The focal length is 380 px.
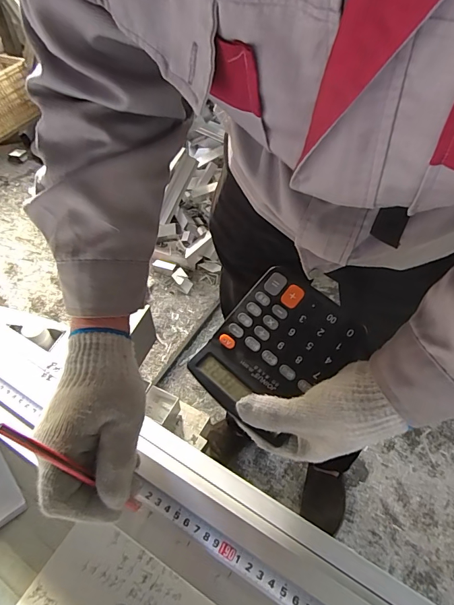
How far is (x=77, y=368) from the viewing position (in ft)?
1.00

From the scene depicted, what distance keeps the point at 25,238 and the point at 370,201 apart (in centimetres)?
163.4

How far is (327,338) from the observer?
0.36 metres

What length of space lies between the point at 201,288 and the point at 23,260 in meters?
0.73

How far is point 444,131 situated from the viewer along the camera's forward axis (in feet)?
0.61

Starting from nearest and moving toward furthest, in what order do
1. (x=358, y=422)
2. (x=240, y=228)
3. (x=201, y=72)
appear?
(x=201, y=72), (x=358, y=422), (x=240, y=228)

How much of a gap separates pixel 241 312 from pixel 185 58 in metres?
0.22

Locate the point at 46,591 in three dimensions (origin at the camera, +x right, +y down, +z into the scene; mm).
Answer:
(-161, 258, 336)

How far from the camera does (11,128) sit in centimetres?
200.8

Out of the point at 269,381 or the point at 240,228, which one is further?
the point at 240,228

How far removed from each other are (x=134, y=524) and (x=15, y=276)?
54.27 inches

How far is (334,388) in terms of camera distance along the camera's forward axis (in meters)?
0.31

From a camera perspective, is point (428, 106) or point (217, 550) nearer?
point (428, 106)

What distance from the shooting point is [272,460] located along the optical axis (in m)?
1.01

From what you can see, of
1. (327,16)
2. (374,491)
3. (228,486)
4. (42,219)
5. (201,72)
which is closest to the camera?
(327,16)

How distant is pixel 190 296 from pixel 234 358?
3.375 ft

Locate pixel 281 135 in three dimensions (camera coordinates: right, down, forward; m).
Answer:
(0.037, -0.111, 0.250)

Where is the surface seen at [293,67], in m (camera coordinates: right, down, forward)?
(0.036, -0.126, 0.202)

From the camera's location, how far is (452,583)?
2.743 feet

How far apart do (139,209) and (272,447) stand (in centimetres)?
24.9

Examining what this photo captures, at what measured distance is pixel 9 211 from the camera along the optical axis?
1695 mm

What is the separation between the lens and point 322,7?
16.7 centimetres

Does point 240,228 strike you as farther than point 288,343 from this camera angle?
Yes
